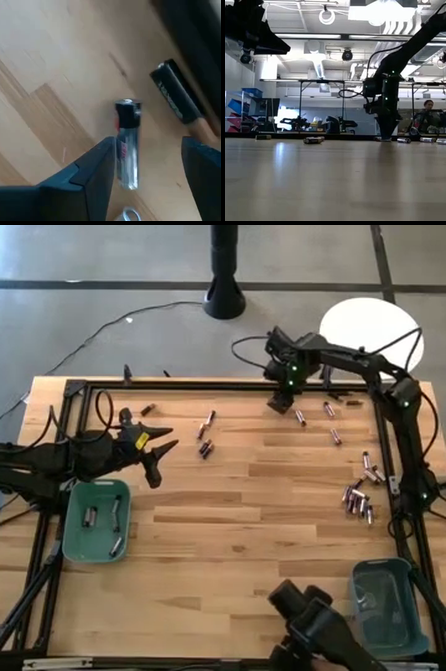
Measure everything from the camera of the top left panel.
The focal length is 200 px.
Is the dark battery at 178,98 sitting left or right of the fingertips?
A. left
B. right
B

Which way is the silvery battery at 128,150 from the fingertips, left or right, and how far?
left 0.5 in

